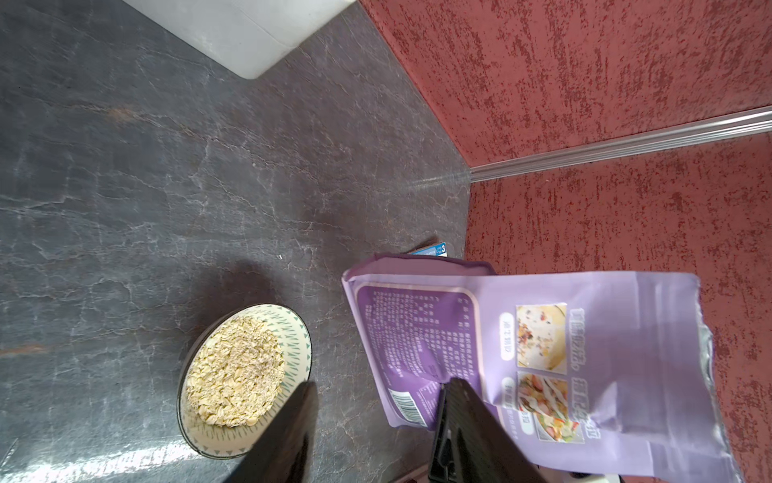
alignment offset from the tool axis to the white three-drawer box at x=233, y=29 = 129 millimetres to the left, 134 millimetres up
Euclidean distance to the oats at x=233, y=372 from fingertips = 193 millimetres
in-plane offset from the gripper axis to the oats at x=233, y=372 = 127 millimetres to the left, 109 millimetres down
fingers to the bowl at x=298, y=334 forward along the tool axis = 145 millimetres
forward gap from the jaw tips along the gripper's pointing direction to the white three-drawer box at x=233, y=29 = 223 millimetres
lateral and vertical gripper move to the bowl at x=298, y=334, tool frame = 86 millimetres to the left, 119 millimetres down
